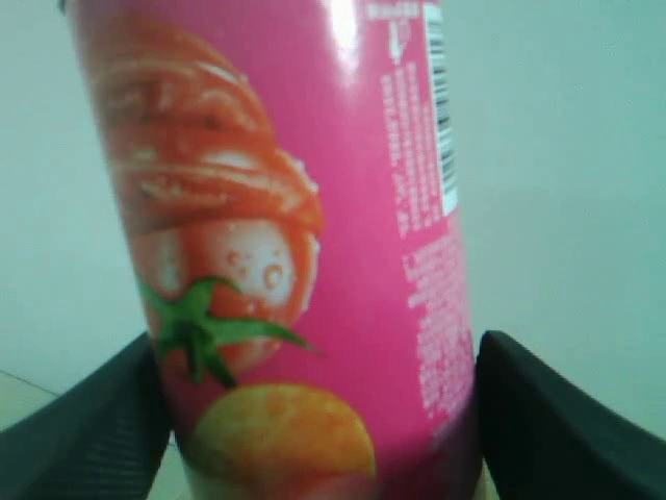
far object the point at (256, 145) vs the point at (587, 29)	point at (587, 29)
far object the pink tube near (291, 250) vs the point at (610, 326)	point at (610, 326)
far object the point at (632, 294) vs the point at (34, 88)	point at (34, 88)
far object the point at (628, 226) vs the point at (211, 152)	point at (628, 226)
